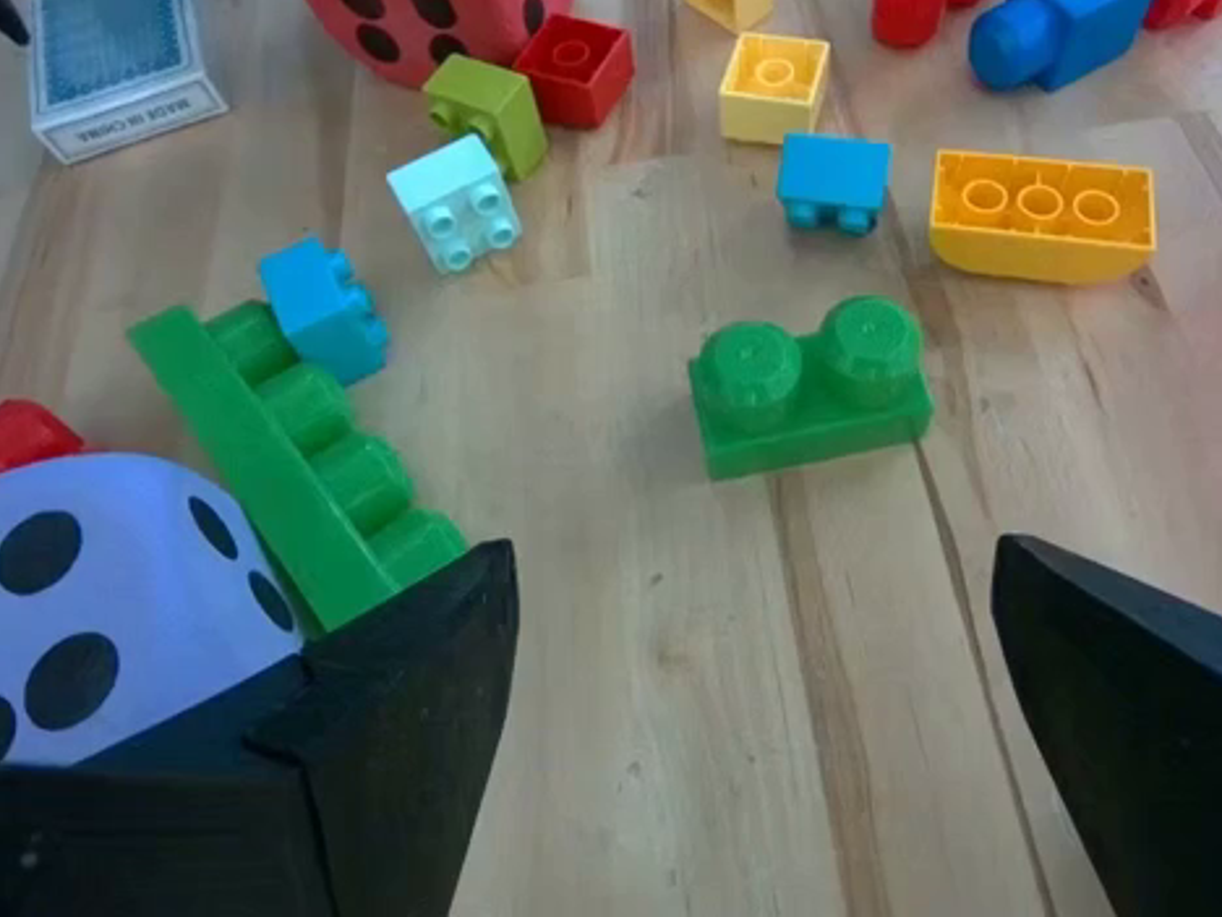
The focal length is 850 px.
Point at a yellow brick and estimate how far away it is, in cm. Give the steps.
Pixel: (1040, 220)
Opposite edges: (930, 209), (1154, 230)
Apparent span = sqrt((1154 - 930)^2 + (230 - 209)^2) = 225 px
Actual span ≈ 6.4 cm
Distance from the camera = focal length * actual span / apparent span = 850 * 6.4 / 225 = 24.2 cm
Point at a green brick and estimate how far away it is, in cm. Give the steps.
Pixel: (808, 398)
Opposite edges: (801, 339), (826, 459)
Apparent span = sqrt((826 - 801)^2 + (459 - 339)^2) = 123 px
Actual span ≈ 3.5 cm
Distance from the camera = focal length * actual span / apparent span = 850 * 3.5 / 123 = 24.2 cm
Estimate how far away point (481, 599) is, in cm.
8.9
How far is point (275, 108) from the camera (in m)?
0.333
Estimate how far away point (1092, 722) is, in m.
0.085
